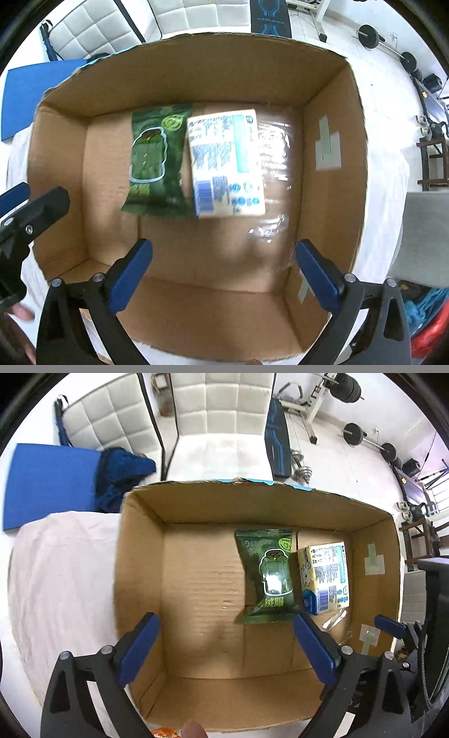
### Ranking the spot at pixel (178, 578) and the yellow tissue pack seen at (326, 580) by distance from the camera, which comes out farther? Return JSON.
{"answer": "spot at pixel (178, 578)"}

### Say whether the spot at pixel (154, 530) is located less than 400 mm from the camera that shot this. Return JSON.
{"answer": true}

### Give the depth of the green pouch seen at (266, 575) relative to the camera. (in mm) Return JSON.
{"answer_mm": 204}

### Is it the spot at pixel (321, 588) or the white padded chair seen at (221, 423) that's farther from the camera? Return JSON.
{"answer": "white padded chair seen at (221, 423)"}

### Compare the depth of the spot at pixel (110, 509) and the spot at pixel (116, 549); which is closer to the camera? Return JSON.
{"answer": "spot at pixel (116, 549)"}

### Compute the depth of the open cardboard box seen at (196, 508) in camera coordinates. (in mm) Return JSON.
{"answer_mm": 193}

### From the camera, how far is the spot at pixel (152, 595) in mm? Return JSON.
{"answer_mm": 199}

